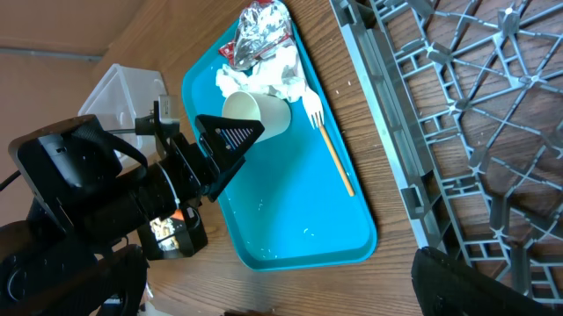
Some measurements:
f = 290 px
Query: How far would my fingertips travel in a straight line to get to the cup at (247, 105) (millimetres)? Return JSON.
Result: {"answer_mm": 326}
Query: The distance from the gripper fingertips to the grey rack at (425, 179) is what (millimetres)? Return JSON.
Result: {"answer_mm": 250}
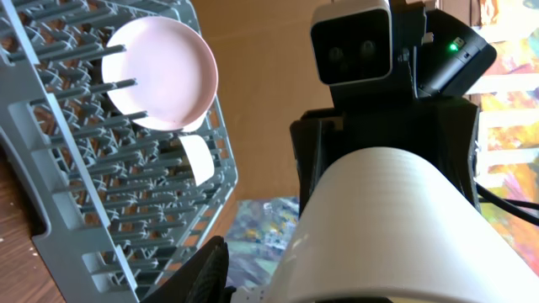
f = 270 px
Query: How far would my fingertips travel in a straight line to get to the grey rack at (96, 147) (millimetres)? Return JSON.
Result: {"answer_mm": 440}
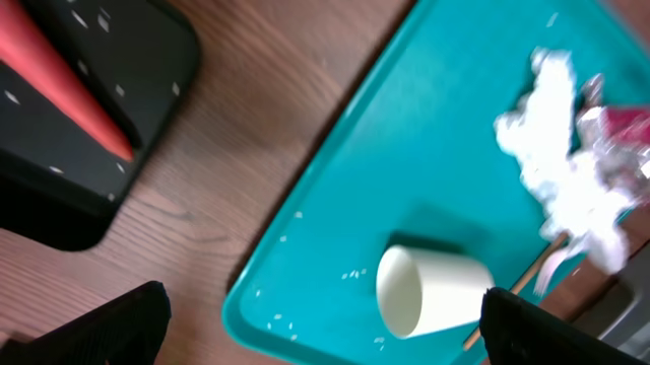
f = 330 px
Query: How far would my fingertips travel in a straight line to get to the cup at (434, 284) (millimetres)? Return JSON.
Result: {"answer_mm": 193}
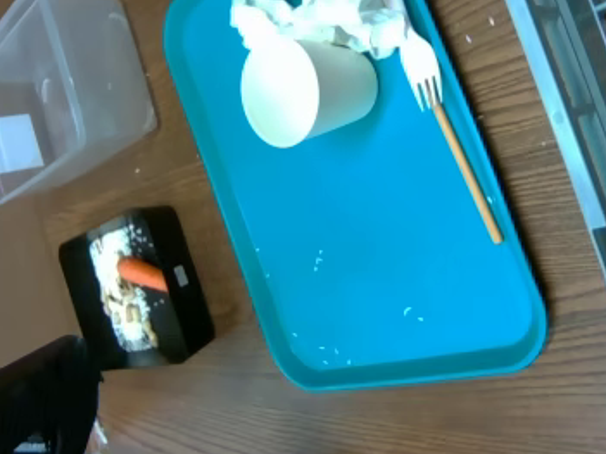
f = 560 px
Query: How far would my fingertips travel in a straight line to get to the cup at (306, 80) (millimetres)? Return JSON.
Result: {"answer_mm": 291}
